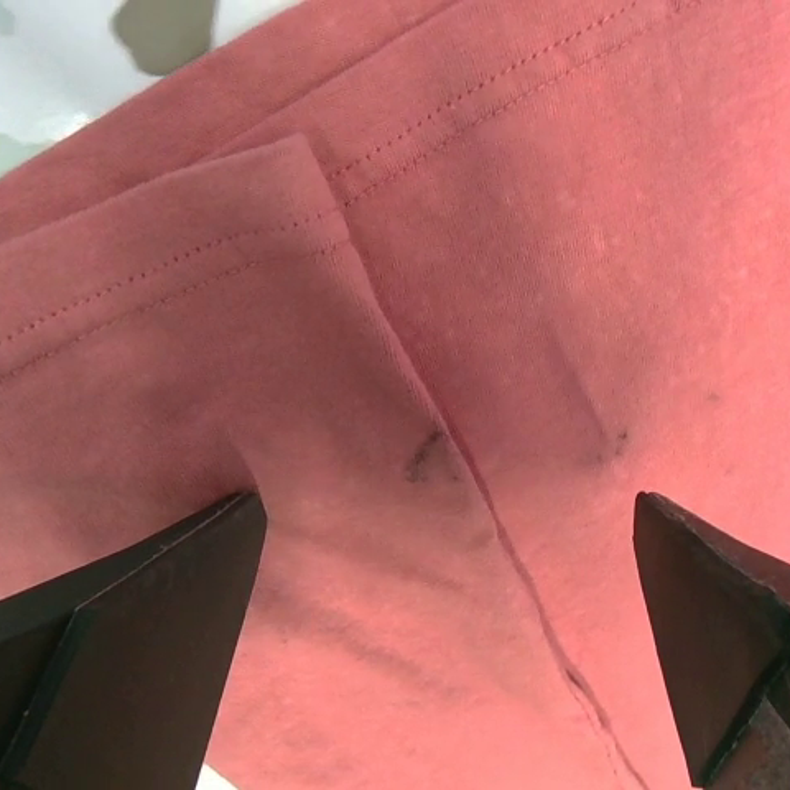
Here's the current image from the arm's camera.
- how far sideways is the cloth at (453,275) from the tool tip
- 0.003 meters right
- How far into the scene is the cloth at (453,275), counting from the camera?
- 0.136 meters
